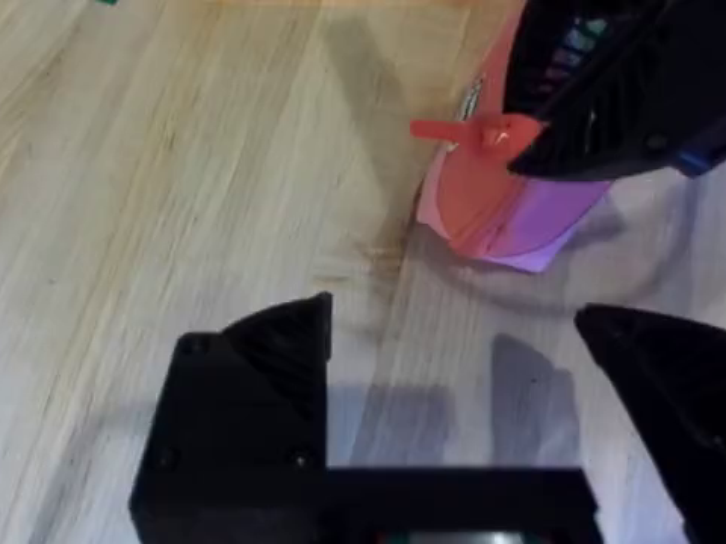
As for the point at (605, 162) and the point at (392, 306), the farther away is the point at (392, 306).
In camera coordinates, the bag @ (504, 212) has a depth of 25.7 centimetres.
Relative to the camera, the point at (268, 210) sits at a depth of 30.5 centimetres.
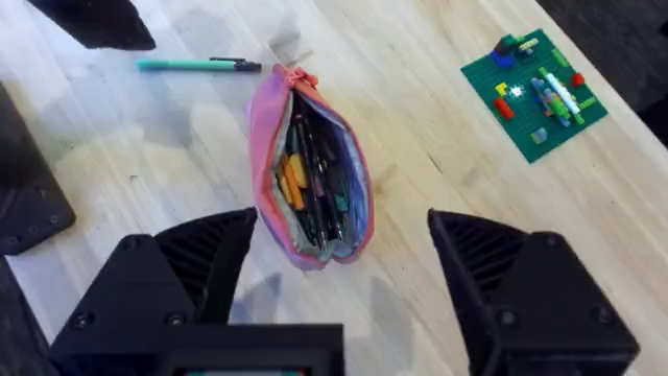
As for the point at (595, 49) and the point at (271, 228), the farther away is the point at (595, 49).
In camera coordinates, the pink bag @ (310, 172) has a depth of 41.8 centimetres.
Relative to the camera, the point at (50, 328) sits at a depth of 36.9 centimetres.
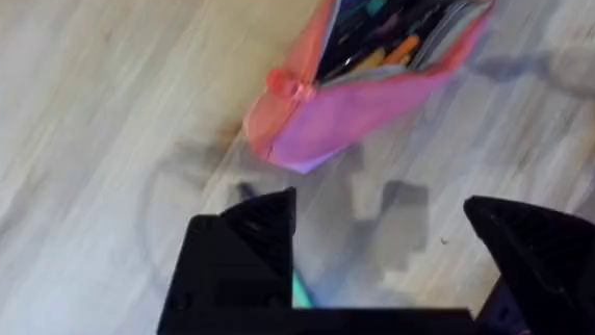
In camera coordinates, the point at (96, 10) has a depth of 34.6 centimetres.
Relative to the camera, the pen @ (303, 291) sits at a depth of 34.1 centimetres.
